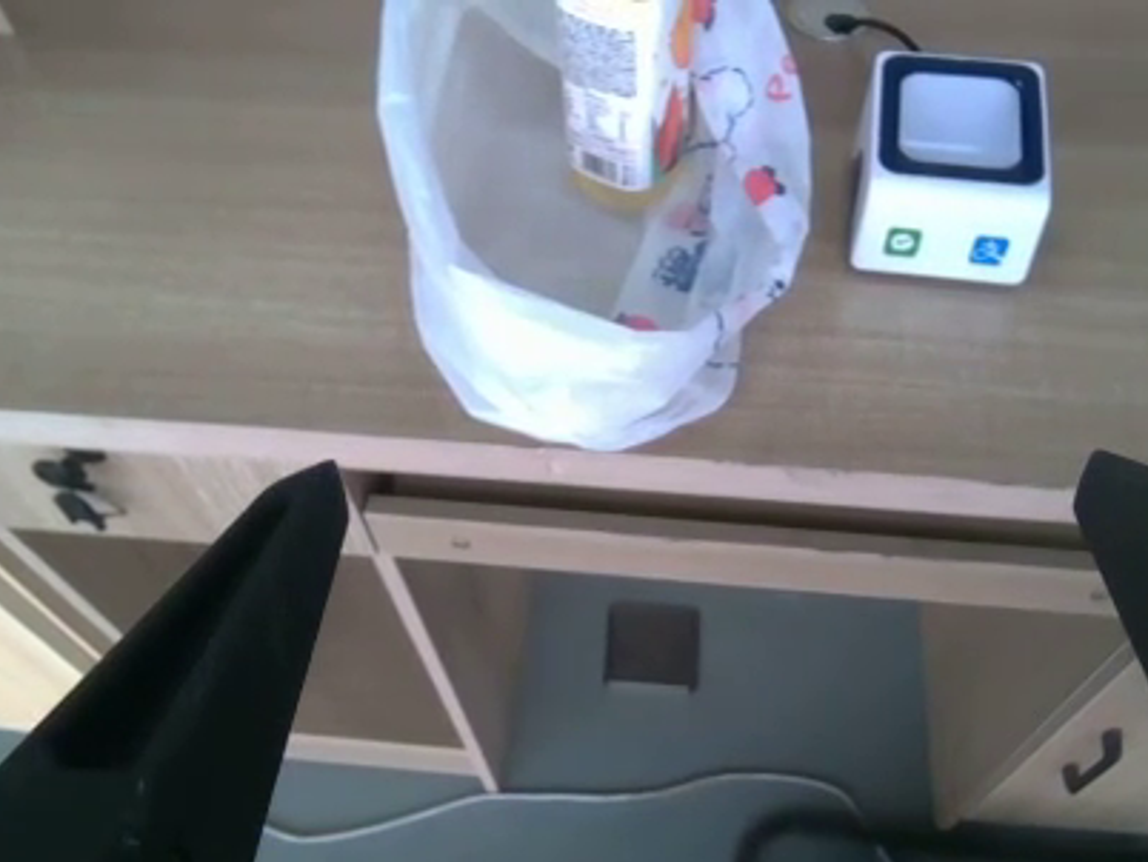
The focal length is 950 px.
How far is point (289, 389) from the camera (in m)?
0.477
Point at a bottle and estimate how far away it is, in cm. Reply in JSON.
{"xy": [615, 47], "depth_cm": 46.7}
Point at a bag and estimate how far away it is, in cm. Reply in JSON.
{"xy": [623, 366], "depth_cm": 39.1}
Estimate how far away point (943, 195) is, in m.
0.480
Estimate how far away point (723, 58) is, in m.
0.525
